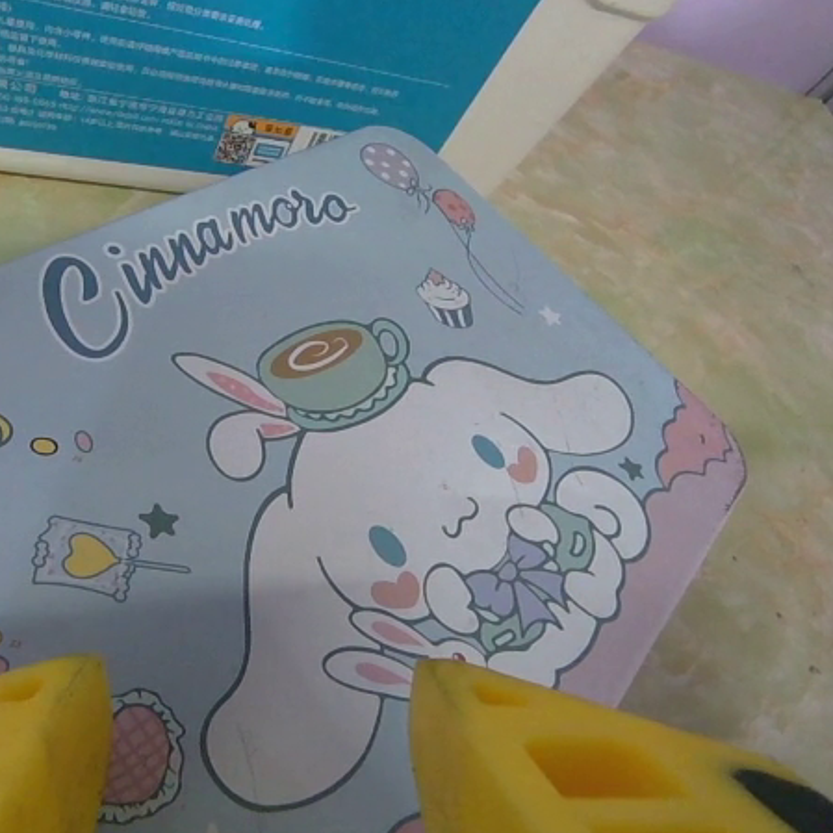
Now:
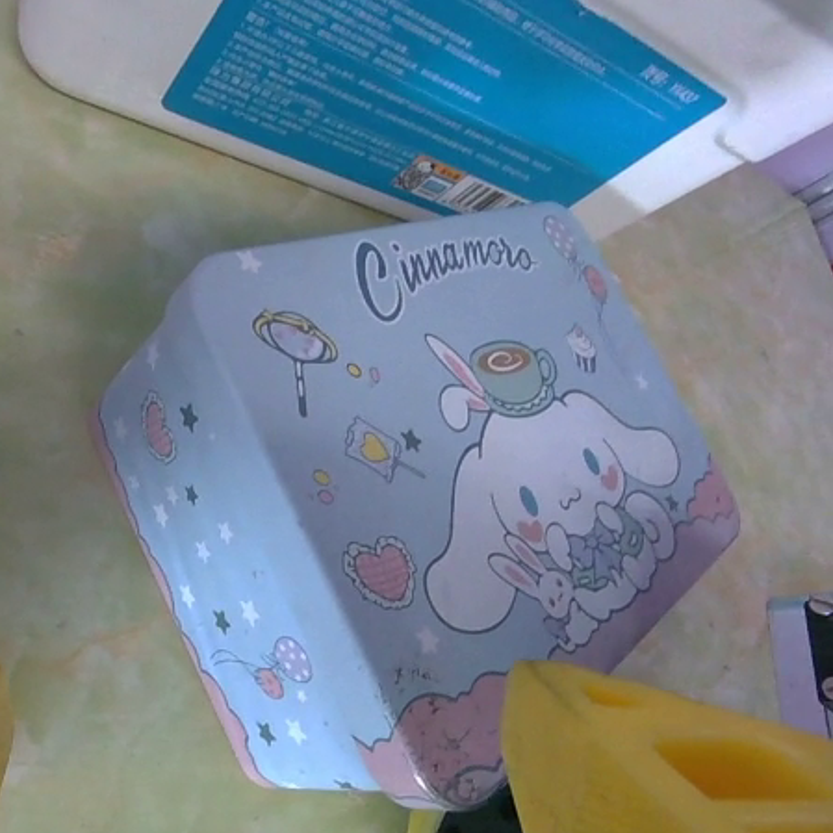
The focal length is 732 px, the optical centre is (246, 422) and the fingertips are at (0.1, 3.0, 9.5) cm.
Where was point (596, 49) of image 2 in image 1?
out of view
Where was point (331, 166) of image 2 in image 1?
[128, 155]
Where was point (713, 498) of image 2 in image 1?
[695, 439]
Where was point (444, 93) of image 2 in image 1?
[212, 27]
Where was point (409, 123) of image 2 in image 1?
[191, 77]
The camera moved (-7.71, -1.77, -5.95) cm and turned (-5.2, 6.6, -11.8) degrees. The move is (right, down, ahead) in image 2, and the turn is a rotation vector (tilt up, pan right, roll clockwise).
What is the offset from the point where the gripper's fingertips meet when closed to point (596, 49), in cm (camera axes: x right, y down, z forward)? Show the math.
Same point in image 1: out of view, so can't triangulate
Estimated depth ≈ 23.7 cm
Right of the camera ≈ 11.5 cm
Down from the camera ≈ -12.3 cm
Offset = (right, down, depth) − fingertips = (11.5, -12.3, 23.7) − (0.1, 3.0, 9.5) = (11.4, -15.3, 14.2) cm
If I closed now, would that point be between the fingertips? no
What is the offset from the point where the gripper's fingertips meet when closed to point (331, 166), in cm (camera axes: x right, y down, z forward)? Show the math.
Same point in image 1: (128, 155)
Lens distortion: small
Corrected for the turn = (128, 155) rotated by (5.2, -6.6, 11.8) degrees = (102, 41)
Shift in x = 102 − 331 = -229 px
Pixels from centre = 102 − 246 = -144 px
Depth = (focal length × move right − pixels from centre × move ahead) / shift = (732 × (-7.71) − (-144) × (-5.95)) / (-229) = (-5643.72 − 856.8) / (-229) = -6500.52 / (-229) = 28.4 cm
Right of the camera = (x − centre x) × depth / focal length = (331 − 246) × 28.4 / 732 = 3.3 cm
Down from the camera = (y − centre y) × depth / focal length = (166 − 422) × 28.4 / 732 = -9.9 cm
Offset = (right, down, depth) − fingertips = (3.3, -9.9, 28.4) − (0.1, 3.0, 9.5) = (3.2, -12.9, 18.9) cm
If I closed now, would that point be between the fingertips? no
